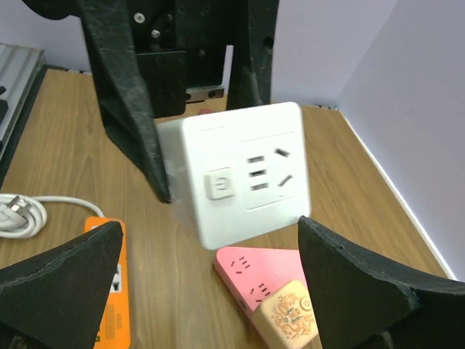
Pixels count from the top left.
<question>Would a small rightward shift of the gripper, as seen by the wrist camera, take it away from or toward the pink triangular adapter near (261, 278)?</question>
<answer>toward</answer>
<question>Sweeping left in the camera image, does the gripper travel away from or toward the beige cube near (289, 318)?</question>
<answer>away from</answer>
